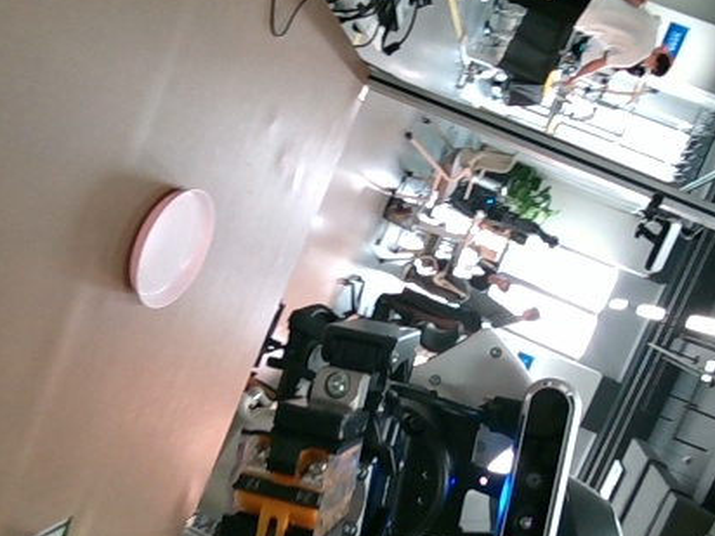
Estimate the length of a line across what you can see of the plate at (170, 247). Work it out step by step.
Physical size ≈ 18.5 cm
Endpoints: (147, 306), (194, 190)
Apparent size = √((194 − 147)² + (306 − 190)²) = 125 px
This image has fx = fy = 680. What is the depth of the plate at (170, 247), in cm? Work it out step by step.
Depth = focal length × physical size / apparent size = 680 × 18.5 / 125 = 100.6 cm
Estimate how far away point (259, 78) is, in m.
1.044
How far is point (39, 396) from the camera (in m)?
0.844
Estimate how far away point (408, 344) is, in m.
0.306
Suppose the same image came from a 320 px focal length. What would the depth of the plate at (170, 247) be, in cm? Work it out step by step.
Depth = focal length × physical size / apparent size = 320 × 18.5 / 125 = 47.4 cm
